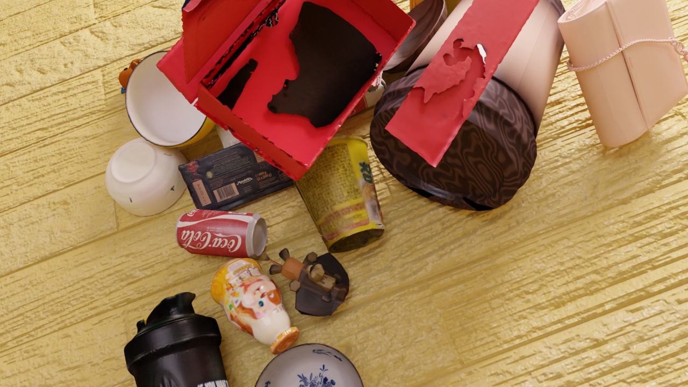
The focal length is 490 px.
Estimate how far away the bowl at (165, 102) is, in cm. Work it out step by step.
Endpoints: (139, 60), (194, 143)
Physical size: about 12.6 cm
Size in the image = sqrt((194 - 139)^2 + (143 - 60)^2) = 100 px
Distance from the camera = focal length * physical size / size in the image = 490 * 12.6 / 100 = 61.7 cm
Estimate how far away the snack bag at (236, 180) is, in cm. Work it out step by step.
Endpoints: (196, 208), (285, 173)
Physical size: about 11.7 cm
Size in the image = sqrt((285 - 196)^2 + (208 - 173)^2) = 96 px
Distance from the camera = focal length * physical size / size in the image = 490 * 11.7 / 96 = 59.7 cm
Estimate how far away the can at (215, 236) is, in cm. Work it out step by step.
Endpoints: (175, 230), (267, 237)
Physical size: about 10.8 cm
Size in the image = sqrt((267 - 175)^2 + (237 - 230)^2) = 92 px
Distance from the camera = focal length * physical size / size in the image = 490 * 10.8 / 92 = 57.5 cm
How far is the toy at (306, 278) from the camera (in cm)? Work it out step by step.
Endpoints: (269, 274), (347, 274)
Physical size: about 8.4 cm
Size in the image = 347 - 269 = 78 px
Distance from the camera = focal length * physical size / size in the image = 490 * 8.4 / 78 = 52.8 cm
